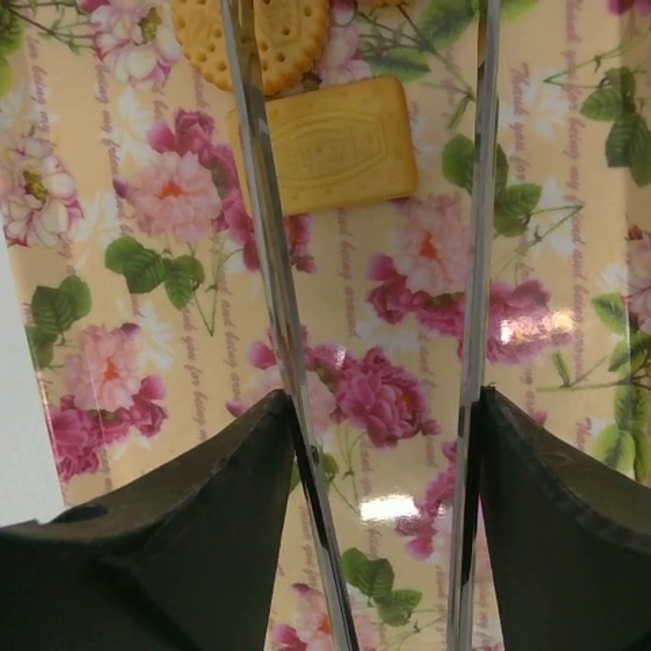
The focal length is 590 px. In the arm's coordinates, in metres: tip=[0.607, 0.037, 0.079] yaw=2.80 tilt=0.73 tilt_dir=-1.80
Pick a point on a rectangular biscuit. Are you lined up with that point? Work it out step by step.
Rectangular biscuit: at (342, 129)
Spot straight below the gripper: (400, 358)
Error right in the picture ≈ -0.017 m
Error up in the picture ≈ 0.074 m
Picture right, in the arm's axes = (cos(yaw), sin(yaw)) = (cos(2.80), sin(2.80)) = (-0.942, 0.335)
Picture up, in the arm's axes = (-sin(yaw), cos(yaw)) = (-0.335, -0.942)
Move = error right · picture right + error up · picture up = -0.017 · (-0.942, 0.335) + 0.074 · (-0.335, -0.942) = (-0.009, -0.075) m
New position = tip + move = (0.607, 0.037) + (-0.009, -0.075) = (0.598, -0.038) m
Length of the move = √((-0.009)² + (-0.075)²) = 0.076 m
Lined up (within 0.02 m)? 0.076 ≥ 0.02, so no
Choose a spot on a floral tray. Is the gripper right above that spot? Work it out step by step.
Floral tray: at (130, 240)
Spot straight below the gripper: (400, 358)
Error right in the picture ≈ -0.094 m
Error up in the picture ≈ 0.041 m
Picture right, in the arm's axes = (cos(yaw), sin(yaw)) = (cos(2.80), sin(2.80)) = (-0.942, 0.335)
Picture up, in the arm's axes = (-sin(yaw), cos(yaw)) = (-0.335, -0.942)
Move = error right · picture right + error up · picture up = -0.094 · (-0.942, 0.335) + 0.041 · (-0.335, -0.942) = (0.075, -0.070) m
New position = tip + move = (0.607, 0.037) + (0.075, -0.070) = (0.682, -0.033) m
Length of the move = √(0.075² + (-0.070)²) = 0.103 m
Lined up (within 0.02 m)? 0.103 ≥ 0.02, so no
